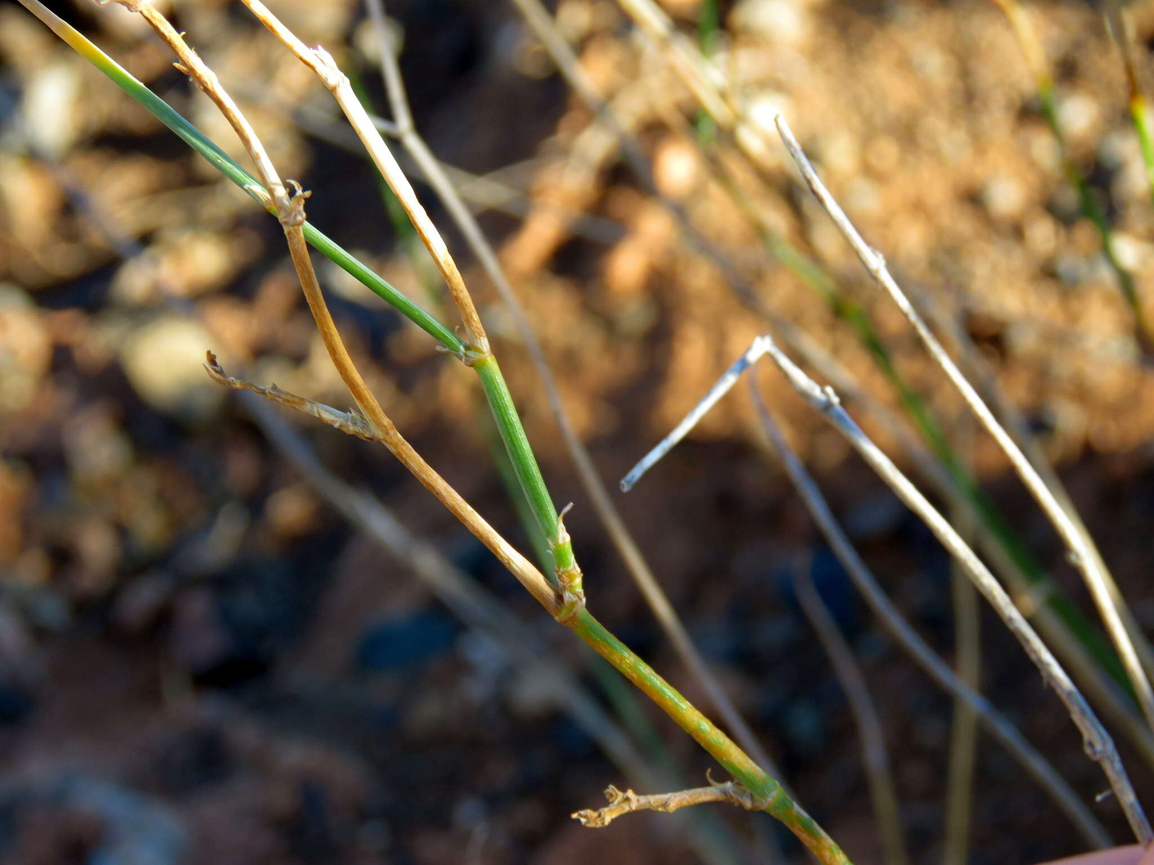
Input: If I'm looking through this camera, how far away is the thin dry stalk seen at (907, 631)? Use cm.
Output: ~12.5 cm
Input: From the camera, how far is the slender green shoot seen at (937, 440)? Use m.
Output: ~0.141 m
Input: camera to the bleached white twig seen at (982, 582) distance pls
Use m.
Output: ~0.101 m
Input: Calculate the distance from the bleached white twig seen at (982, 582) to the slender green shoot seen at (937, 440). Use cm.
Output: ~4.2 cm
